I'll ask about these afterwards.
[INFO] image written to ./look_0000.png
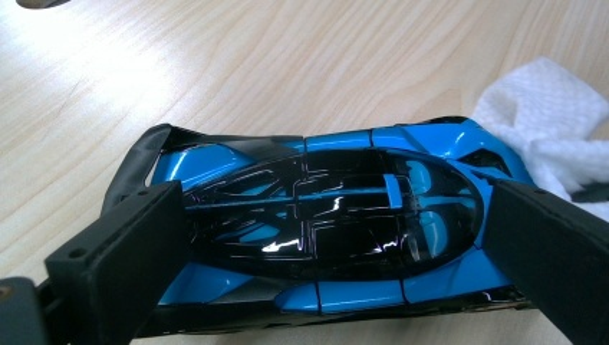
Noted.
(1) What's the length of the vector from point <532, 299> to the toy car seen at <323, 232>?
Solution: 0.053 m
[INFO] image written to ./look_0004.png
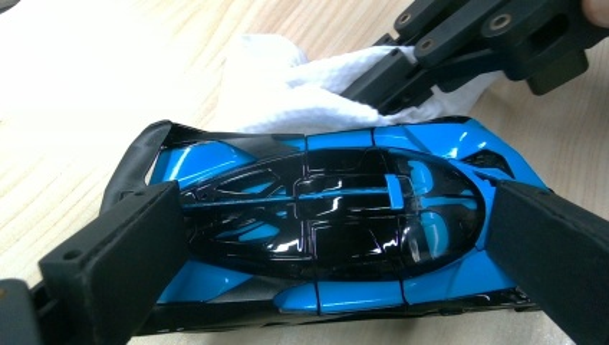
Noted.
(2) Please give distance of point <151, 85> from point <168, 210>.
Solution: 0.118 m
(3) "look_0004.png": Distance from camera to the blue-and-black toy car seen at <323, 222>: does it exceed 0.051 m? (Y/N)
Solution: Y
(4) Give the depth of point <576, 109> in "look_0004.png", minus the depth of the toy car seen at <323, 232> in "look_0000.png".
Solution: 0.057 m
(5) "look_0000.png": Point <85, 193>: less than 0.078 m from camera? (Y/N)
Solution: N
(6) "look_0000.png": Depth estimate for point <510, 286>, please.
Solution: 0.084 m
